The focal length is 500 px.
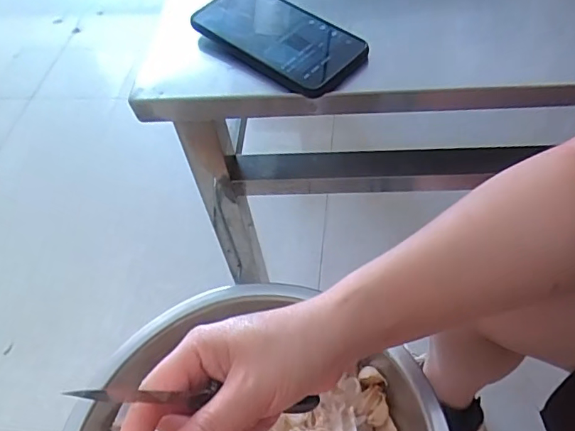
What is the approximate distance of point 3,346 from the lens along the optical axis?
0.94 metres

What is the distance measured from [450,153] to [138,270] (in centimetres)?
67.1

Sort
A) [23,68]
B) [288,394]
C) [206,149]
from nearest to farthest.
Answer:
[288,394] < [206,149] < [23,68]

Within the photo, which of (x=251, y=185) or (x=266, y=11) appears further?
(x=251, y=185)

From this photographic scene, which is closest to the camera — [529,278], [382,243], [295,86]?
[529,278]

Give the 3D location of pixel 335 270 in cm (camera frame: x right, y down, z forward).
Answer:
(9.6, 10.9, 100.3)

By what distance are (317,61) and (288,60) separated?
2.4cm

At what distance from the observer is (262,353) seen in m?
0.27

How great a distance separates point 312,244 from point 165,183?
0.32 m

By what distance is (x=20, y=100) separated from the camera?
141.2cm

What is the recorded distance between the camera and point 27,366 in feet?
3.00

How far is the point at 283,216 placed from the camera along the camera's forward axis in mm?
903

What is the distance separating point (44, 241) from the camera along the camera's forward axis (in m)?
1.06

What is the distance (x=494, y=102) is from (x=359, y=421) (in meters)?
0.29

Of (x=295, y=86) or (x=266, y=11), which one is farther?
(x=266, y=11)

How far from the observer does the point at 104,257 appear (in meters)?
1.00

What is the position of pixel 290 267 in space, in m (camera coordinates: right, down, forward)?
(0.006, 0.101, 0.981)

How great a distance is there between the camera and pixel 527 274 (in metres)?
0.31

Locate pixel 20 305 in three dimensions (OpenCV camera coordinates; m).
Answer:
(-0.505, 0.171, 0.981)

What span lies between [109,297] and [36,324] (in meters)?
0.14

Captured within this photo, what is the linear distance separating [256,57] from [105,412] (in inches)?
13.12

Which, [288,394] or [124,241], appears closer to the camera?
[288,394]

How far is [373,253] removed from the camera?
0.99m
